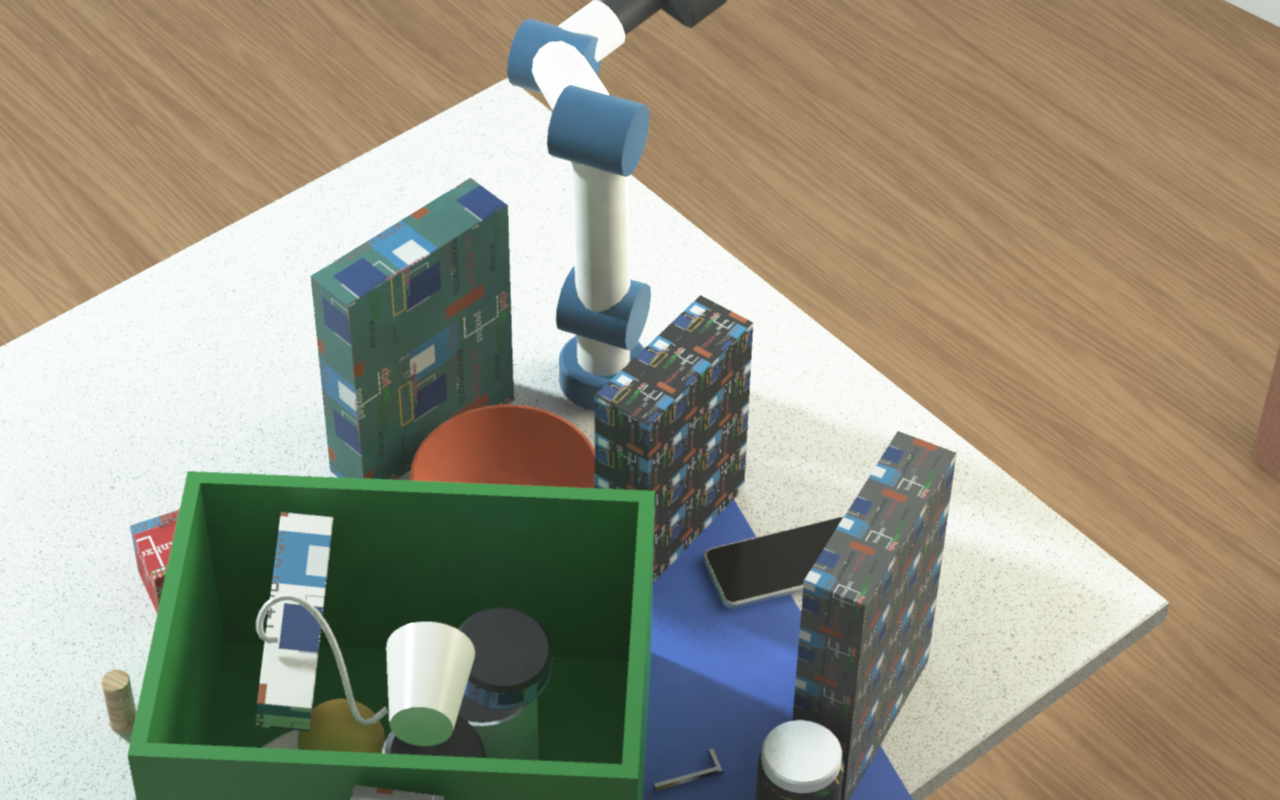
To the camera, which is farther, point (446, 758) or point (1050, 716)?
point (1050, 716)

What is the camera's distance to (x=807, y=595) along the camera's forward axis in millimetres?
2281

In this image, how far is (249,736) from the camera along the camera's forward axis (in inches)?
98.55

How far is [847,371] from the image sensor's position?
2.825 meters

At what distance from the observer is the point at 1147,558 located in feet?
12.439

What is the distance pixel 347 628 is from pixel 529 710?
234 millimetres

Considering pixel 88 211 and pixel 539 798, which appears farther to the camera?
pixel 88 211

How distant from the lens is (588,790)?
7.302 feet

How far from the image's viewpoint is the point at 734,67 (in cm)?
448.1

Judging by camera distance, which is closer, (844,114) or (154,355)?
(154,355)

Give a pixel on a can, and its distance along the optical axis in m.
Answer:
[507,658], 2.380 m

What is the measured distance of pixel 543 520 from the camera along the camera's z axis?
95.77 inches

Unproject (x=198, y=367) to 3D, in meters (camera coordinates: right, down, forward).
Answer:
(-0.438, -0.032, 2.818)

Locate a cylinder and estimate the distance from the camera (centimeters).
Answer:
(119,700), 247.3 centimeters

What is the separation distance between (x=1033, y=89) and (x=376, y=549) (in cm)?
224.1

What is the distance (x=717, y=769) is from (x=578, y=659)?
0.174 metres

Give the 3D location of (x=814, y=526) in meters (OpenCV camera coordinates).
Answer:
(0.164, 0.119, 2.672)

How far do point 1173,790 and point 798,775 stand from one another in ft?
4.431

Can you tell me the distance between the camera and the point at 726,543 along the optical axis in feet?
8.751
